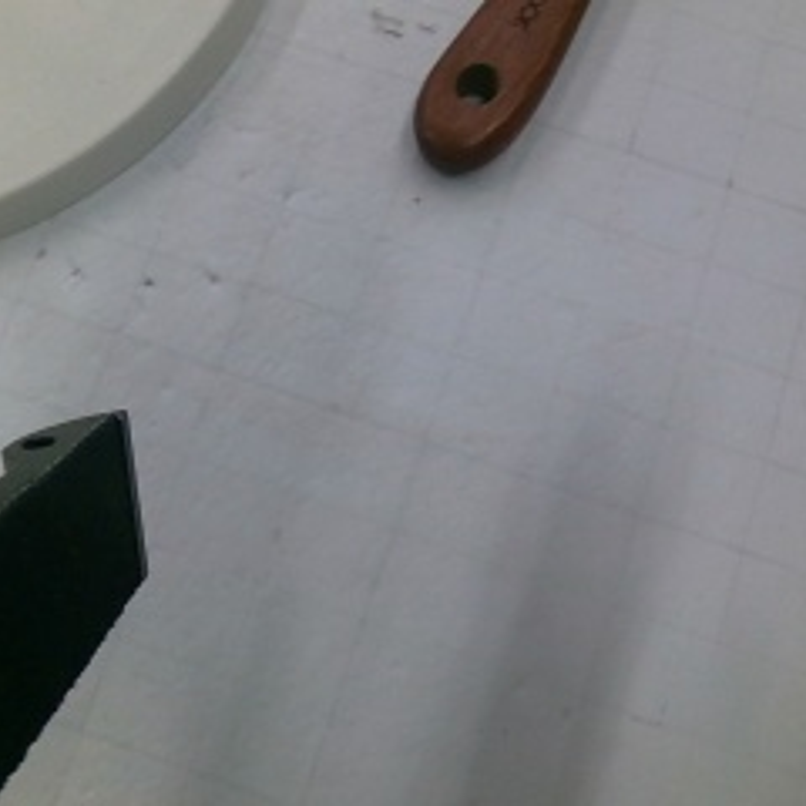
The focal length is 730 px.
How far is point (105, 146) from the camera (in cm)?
15.6
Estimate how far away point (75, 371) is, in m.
0.158
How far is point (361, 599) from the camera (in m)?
0.151
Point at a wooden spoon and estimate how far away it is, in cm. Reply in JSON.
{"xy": [488, 82], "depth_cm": 16.0}
